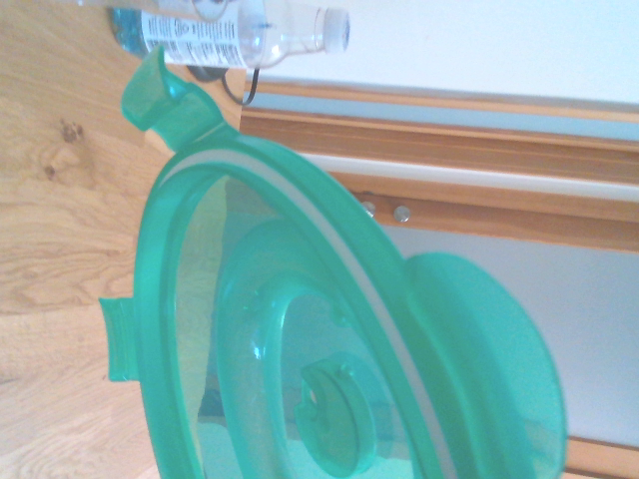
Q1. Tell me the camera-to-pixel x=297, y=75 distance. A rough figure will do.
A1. 1203mm

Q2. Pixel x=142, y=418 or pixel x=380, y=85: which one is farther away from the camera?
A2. pixel x=380, y=85

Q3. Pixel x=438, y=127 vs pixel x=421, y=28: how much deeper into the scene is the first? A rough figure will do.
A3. 1133mm

